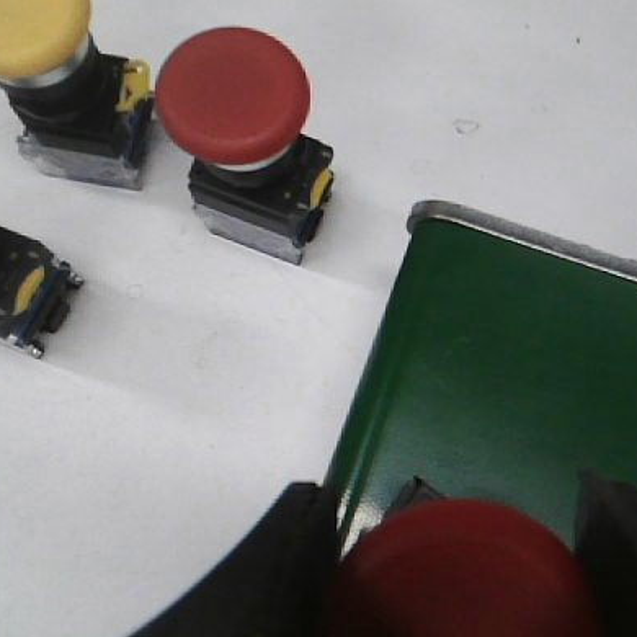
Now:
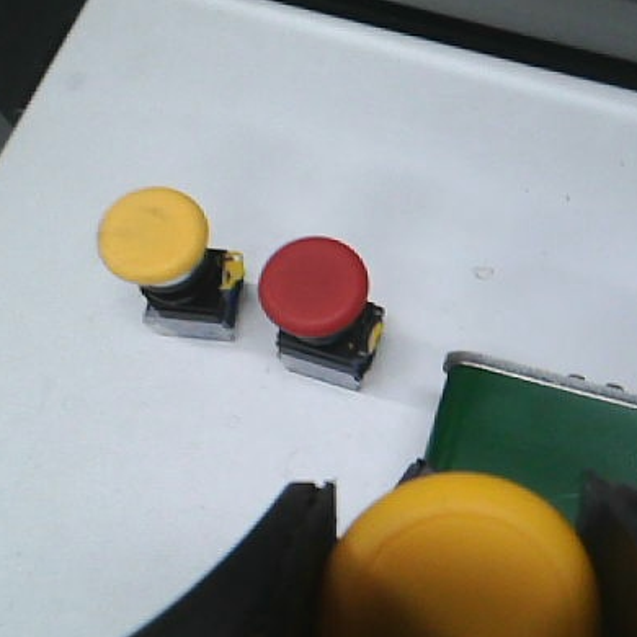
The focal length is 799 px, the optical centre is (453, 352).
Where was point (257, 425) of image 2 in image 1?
[166, 298]
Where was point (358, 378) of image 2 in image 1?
[298, 244]
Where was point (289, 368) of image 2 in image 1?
[211, 228]
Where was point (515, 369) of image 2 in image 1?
[504, 229]
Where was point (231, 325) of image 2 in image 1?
[135, 166]
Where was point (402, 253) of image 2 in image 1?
[365, 95]
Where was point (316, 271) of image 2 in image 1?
[237, 76]
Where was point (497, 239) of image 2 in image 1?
[486, 86]
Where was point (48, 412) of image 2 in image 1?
out of view
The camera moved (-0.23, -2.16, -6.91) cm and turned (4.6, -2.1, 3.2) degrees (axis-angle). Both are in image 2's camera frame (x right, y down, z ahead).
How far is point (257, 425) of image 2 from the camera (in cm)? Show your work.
Same point in image 1: (166, 298)
Lens distortion: small
Without the rotation = (166, 298) rotated by (-4.6, 2.1, -3.2) degrees = (198, 378)
Shift in x = 198 − 257 = -59 px
Pixels from centre = 198 − 453 = -255 px
Depth = (focal length × move right − pixels from centre × move ahead) ÷ shift = (799 × (-0.23) − (-255) × (-6.91)) ÷ (-59) = (-183.77 − 1762.05) ÷ (-59) = -1945.82 ÷ (-59) = 33.0 cm
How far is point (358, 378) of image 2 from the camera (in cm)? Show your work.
Same point in image 1: (298, 244)
Lens distortion: small
Without the rotation = (298, 244) rotated by (-4.6, 2.1, -3.2) degrees = (325, 317)
Shift in y = 317 − 378 = -61 px
Pixels from centre = 317 − 352 = -35 px
Depth = (focal length × move down − pixels from centre × move ahead) ÷ shift = (799 × (-2.16) − (-35) × (-6.91)) ÷ (-61) = (-1725.84 − 241.85) ÷ (-61) = -1967.69 ÷ (-61) = 32.3 cm
